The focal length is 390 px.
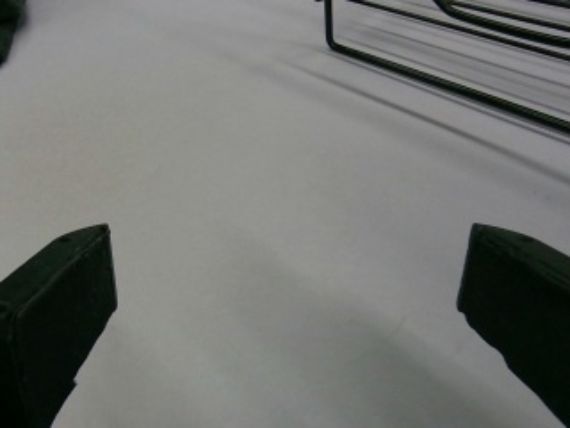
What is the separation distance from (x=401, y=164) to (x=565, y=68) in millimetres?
107

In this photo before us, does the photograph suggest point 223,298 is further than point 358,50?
No

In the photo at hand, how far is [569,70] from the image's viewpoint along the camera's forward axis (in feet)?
0.682

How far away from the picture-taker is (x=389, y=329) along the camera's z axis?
138mm

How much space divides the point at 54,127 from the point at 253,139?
12.8cm

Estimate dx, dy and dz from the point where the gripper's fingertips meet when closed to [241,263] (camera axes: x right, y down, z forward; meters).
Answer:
(-0.017, 0.014, 0.045)

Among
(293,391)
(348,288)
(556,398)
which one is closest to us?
(556,398)

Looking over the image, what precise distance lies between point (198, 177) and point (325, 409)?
116 millimetres

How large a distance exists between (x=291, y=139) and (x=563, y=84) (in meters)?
0.136

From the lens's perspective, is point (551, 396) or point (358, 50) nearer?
point (551, 396)

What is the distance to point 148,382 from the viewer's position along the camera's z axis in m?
0.132

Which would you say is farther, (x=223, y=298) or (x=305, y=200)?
(x=305, y=200)

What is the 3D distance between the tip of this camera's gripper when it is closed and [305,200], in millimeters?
63

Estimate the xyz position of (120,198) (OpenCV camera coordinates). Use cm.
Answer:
(-8.1, -0.8, 18.4)

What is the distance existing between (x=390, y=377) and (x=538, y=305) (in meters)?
0.063

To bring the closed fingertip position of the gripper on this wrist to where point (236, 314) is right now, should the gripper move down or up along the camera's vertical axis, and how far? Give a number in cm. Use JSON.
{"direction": "down", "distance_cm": 3.1}

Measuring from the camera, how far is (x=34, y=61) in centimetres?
27.5

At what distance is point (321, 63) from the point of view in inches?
9.21

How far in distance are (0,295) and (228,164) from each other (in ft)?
0.452

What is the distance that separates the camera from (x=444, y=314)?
13.9cm

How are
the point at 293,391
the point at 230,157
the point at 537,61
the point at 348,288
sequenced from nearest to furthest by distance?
the point at 293,391 < the point at 348,288 < the point at 230,157 < the point at 537,61

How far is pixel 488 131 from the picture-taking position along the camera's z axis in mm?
189

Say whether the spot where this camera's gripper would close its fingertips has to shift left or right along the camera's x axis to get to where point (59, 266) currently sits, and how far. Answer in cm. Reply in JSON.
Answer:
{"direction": "left", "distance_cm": 4.1}

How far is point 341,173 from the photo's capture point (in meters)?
0.181

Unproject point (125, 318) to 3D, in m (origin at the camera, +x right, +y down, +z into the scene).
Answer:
(-0.063, 0.041, 0.147)

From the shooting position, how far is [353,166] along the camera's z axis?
183 mm

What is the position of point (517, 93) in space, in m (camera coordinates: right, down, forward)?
(0.115, -0.060, 0.202)
